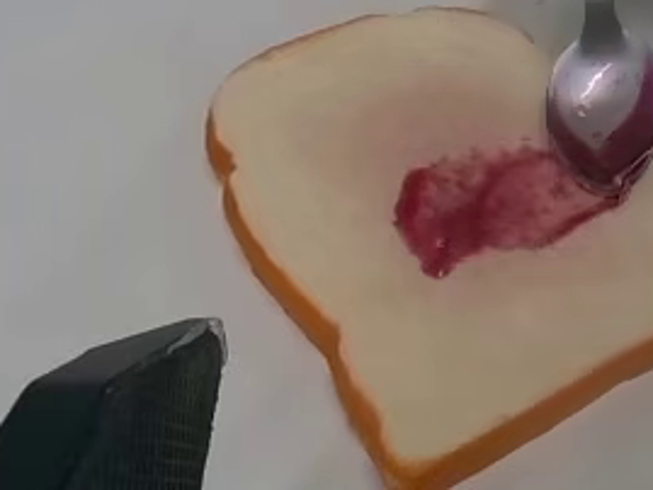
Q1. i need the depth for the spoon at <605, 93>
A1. Approximately 21.5 centimetres.

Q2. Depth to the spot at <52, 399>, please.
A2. Close to 7.8 centimetres.

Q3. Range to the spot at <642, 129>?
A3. Roughly 21.5 centimetres from the viewpoint.

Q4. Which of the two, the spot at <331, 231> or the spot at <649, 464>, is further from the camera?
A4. The spot at <331, 231> is the farther one.

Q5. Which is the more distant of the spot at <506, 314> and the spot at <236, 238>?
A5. The farther one is the spot at <236, 238>.

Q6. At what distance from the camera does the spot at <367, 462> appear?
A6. It's roughly 19.1 centimetres from the lens.

